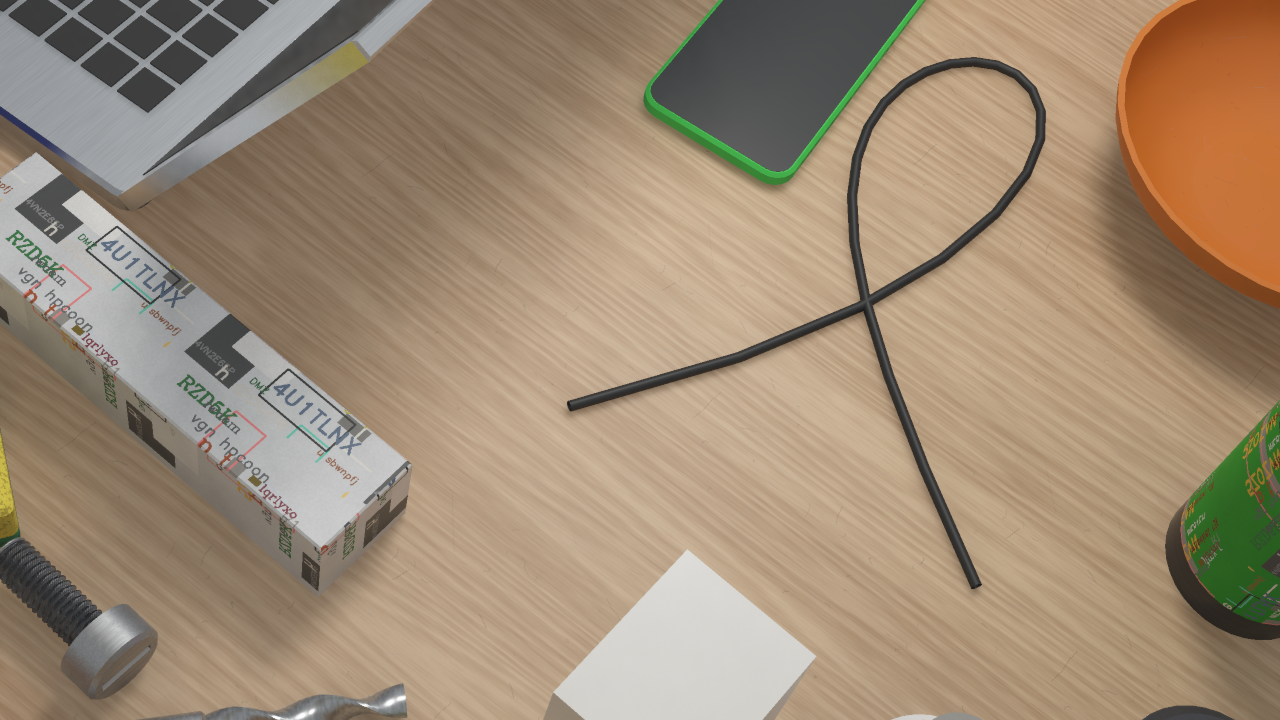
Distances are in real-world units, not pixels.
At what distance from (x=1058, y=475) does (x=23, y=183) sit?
0.411 meters

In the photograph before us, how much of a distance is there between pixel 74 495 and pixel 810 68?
1.183ft

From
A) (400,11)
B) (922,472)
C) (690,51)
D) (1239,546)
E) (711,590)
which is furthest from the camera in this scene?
(690,51)

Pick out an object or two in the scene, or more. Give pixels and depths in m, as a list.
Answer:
- bolt (79,622): 0.637 m

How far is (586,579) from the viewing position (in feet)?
2.298

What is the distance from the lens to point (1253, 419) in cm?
78.9

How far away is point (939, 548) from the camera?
0.732 metres

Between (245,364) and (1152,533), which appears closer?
(245,364)

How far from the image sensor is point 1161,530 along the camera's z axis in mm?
754

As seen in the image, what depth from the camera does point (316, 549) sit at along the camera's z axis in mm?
647

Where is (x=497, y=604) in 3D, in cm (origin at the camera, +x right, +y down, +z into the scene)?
(-5.1, 8.8, 68.9)

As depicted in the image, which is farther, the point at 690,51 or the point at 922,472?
the point at 690,51

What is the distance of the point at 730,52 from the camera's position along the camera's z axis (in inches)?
32.71

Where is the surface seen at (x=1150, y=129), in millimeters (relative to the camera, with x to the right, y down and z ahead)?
(225, -102, 844)

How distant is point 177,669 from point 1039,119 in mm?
441

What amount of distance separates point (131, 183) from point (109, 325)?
87mm

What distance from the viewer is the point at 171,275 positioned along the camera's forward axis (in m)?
0.689

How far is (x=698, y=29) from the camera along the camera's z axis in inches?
32.85
